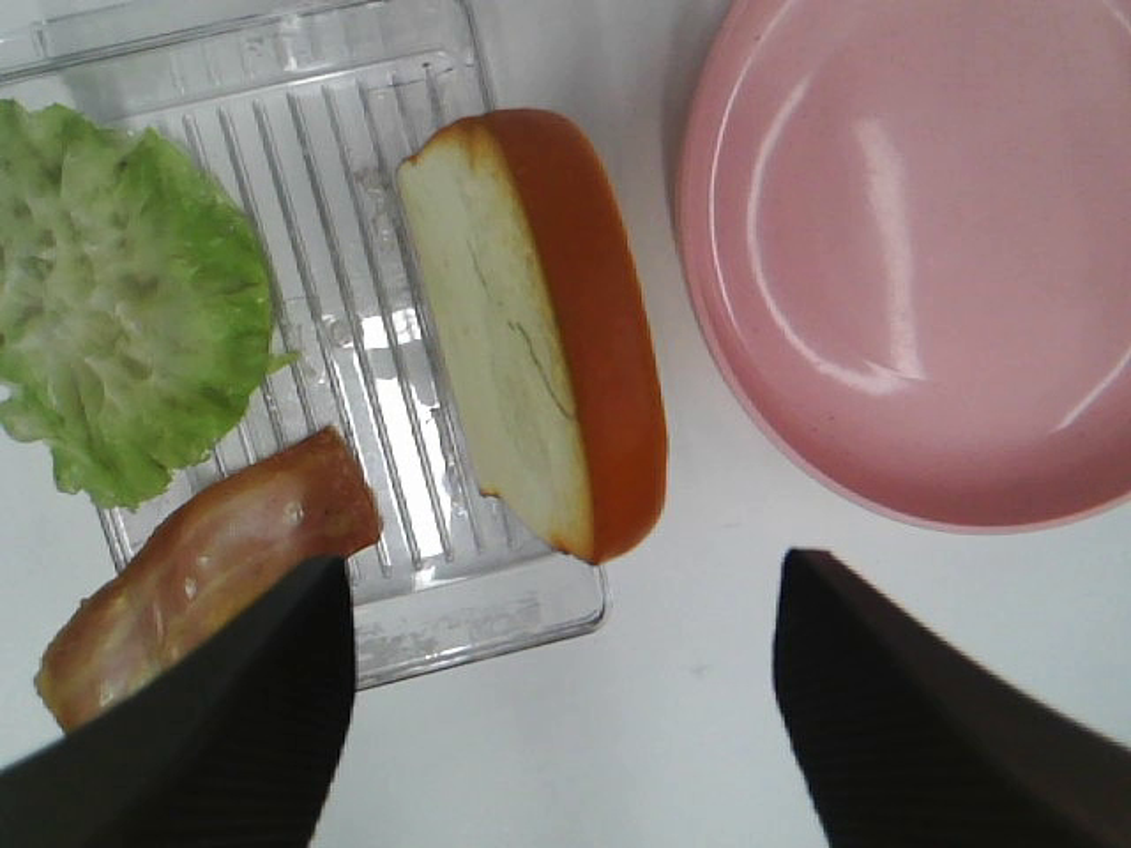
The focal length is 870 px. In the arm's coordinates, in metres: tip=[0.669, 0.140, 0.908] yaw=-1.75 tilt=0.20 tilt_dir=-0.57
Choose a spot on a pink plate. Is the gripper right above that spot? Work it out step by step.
Pink plate: pixel (905, 181)
Where the gripper would land: (528, 464)
Gap right in the picture ≈ 0.131 m
Gap up in the picture ≈ 0.072 m
Picture right, in the arm's axes = (cos(yaw), sin(yaw)) = (cos(-1.75), sin(-1.75)) = (-0.178, -0.984)
Picture up, in the arm's axes = (-sin(yaw), cos(yaw)) = (0.984, -0.178)
Move = gap right * picture right + gap up * picture up = 0.131 * (-0.178, -0.984) + 0.072 * (0.984, -0.178) = (0.048, -0.142) m
Goal = tip + move = (0.669, 0.140) + (0.048, -0.142) = (0.717, -0.002) m
Distance to move = sqrt(0.048^2 + (-0.142)^2) = 0.150 m
Lined up (within 0.02 m)? 0.150 >= 0.02, so no
